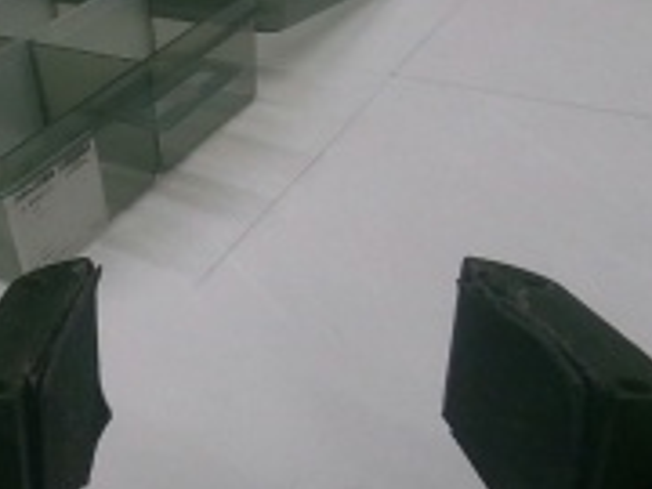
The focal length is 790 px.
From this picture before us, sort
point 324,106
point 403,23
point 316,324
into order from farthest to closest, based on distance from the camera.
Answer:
point 403,23 > point 324,106 > point 316,324

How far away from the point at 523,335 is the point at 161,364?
0.12 m

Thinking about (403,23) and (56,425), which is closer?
(56,425)

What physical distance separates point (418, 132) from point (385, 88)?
0.03 meters

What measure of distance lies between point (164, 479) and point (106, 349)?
4.4cm

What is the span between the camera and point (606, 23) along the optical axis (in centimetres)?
34.1

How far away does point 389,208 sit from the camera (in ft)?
0.79

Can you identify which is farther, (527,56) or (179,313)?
(527,56)

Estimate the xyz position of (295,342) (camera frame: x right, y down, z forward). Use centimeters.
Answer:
(-0.8, 2.4, 19.4)

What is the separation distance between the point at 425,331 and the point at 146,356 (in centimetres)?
6.9

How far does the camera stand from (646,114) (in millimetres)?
282

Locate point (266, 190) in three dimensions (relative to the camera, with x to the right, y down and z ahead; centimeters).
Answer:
(-1.9, -1.7, 24.6)

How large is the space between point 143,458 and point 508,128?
0.561ft

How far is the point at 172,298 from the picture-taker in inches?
8.10

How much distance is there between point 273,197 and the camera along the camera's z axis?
0.799ft

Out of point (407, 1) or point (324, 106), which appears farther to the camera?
point (407, 1)

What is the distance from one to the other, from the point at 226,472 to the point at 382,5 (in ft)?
0.84

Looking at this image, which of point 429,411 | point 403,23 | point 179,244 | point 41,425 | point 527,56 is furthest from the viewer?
point 403,23

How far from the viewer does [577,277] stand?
21.5 centimetres

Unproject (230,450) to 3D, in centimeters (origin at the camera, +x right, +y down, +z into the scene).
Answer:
(-2.1, 4.5, 16.7)

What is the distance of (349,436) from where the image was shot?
171 mm

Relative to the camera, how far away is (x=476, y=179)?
251 mm

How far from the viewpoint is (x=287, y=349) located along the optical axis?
192 millimetres
